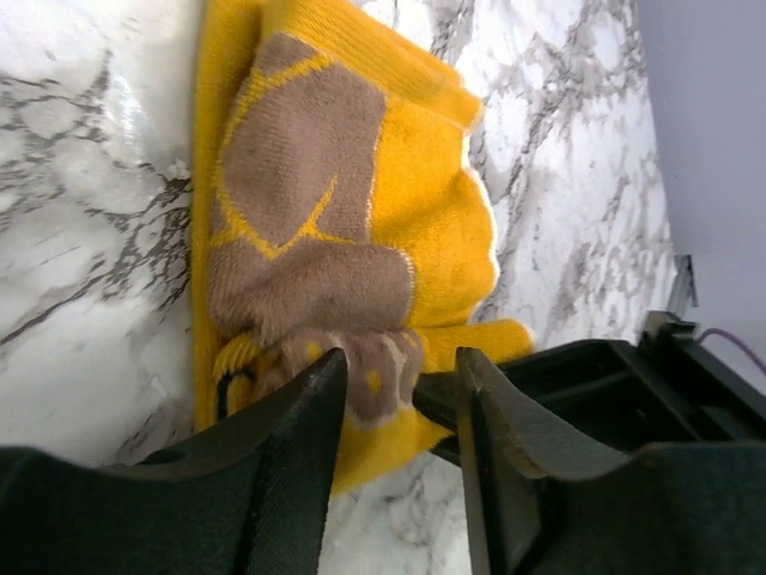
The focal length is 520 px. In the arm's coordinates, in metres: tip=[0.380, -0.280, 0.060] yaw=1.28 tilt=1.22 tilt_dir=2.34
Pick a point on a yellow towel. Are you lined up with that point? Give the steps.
Yellow towel: pixel (344, 221)
Where the gripper would land, going straight down: (357, 357)
Gap right in the picture: about 0.002 m
Gap up in the picture: about 0.045 m
Picture right, in the arm's axes = (cos(yaw), sin(yaw)) = (cos(1.28), sin(1.28)) = (0.287, 0.958)
Picture up, in the arm's axes = (-sin(yaw), cos(yaw)) = (-0.958, 0.287)
Move = gap right * picture right + gap up * picture up = 0.002 * (0.287, 0.958) + 0.045 * (-0.958, 0.287) = (-0.043, 0.015) m
Goal = tip + move = (0.380, -0.280) + (-0.043, 0.015) = (0.337, -0.265) m
Distance to move = sqrt((-0.043)^2 + 0.015^2) = 0.046 m
Lined up (within 0.02 m)? 0.046 >= 0.02, so no
